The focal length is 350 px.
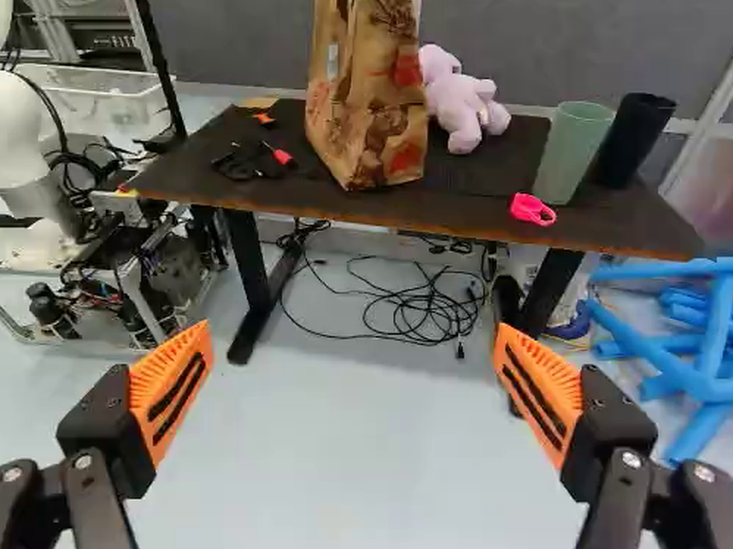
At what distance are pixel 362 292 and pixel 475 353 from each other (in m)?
0.472

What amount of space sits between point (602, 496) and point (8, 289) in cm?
194.4

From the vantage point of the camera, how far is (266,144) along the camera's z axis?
843 mm

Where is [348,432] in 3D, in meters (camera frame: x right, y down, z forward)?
(-0.051, 0.448, 1.012)

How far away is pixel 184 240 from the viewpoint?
3.730ft

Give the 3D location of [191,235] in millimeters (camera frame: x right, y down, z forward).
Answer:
(-602, -133, 1184)

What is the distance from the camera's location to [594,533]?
92 millimetres

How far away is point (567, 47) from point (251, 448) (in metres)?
1.456

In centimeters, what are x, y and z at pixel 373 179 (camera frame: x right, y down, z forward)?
(1.4, -19.0, 70.1)

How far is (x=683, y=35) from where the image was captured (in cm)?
94.8

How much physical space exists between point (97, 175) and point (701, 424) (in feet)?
5.987

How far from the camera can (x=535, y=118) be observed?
1059 millimetres

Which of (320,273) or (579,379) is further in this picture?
(320,273)

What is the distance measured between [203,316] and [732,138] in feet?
6.084

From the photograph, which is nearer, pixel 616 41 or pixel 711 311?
pixel 616 41

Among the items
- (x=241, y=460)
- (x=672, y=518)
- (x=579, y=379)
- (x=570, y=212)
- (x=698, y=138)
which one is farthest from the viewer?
(x=698, y=138)

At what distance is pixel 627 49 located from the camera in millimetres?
991

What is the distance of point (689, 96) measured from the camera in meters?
1.040

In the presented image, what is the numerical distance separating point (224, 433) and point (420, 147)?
3.012ft

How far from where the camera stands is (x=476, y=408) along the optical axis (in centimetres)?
108.1

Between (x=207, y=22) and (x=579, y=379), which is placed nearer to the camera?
(x=579, y=379)

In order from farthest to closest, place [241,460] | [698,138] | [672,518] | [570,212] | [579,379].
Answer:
[698,138] → [241,460] → [570,212] → [579,379] → [672,518]

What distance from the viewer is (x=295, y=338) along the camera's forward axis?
4.059ft
